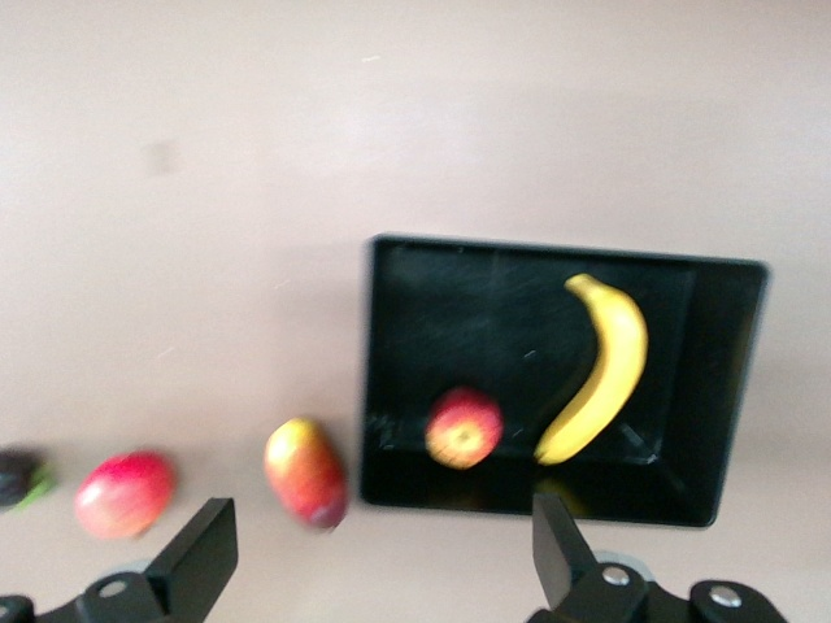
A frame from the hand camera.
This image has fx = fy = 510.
**Find the banana in the camera frame (x right, y forward, z up) and report its coordinates in centimeters.**
(18.1, 46.1, 0.2)

**Determine the 3D coordinates of the red apple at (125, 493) in the camera frame, defined as x right, y forward, z up, and express them in centimeters.**
(-28.2, 47.8, -17.0)

